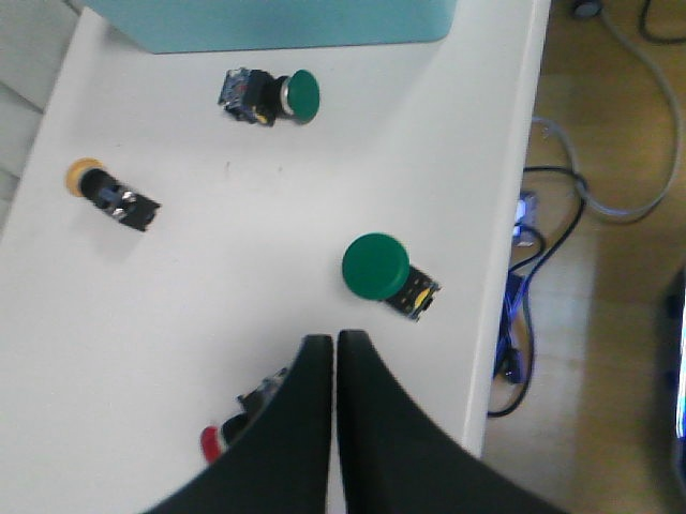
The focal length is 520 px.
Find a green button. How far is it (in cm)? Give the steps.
Location: (375, 261)
Edge pixels: (342, 266), (408, 266)
Size in pixels = 408 − 342 = 66 px
Actual size ≈ 3.7 cm
Distance = focal length × actual size ÷ size in pixels = 520 × 3.7 ÷ 66 = 29.2 cm
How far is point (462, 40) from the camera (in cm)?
38.4
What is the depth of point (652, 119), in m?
1.061
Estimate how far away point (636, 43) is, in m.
1.119
